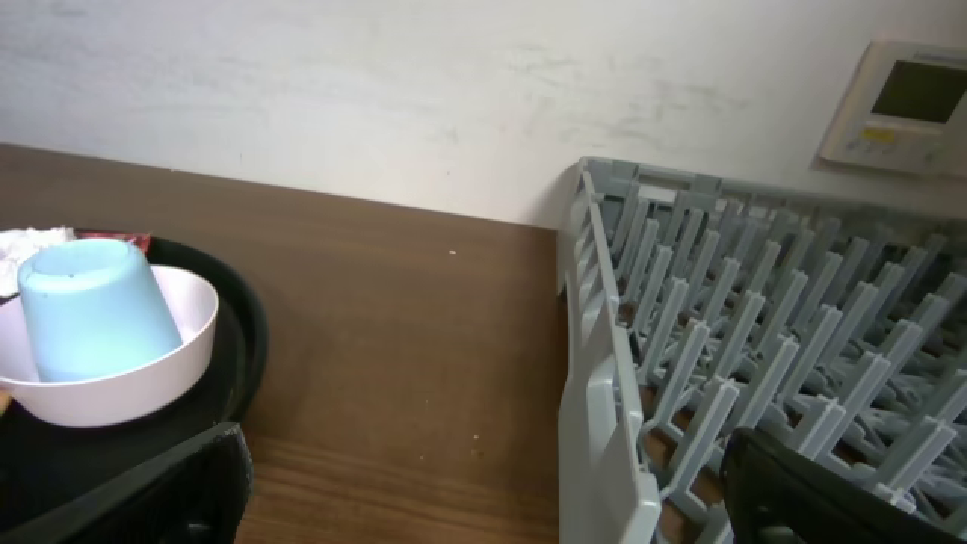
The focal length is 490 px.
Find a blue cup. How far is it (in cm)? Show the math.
Location: (101, 330)
Endpoints: (75, 241), (114, 371)
Size in pixels = sqrt((114 - 75)^2 + (371 - 241)^2) = 136 px
Real size: about 7.6 cm
Depth = focal length * real size / size in pixels = 490 * 7.6 / 136 = 27.4 cm
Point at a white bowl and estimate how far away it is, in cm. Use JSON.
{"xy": [106, 401], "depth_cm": 26.6}
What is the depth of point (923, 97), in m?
0.500
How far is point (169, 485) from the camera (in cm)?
7.1
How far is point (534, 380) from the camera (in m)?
0.373
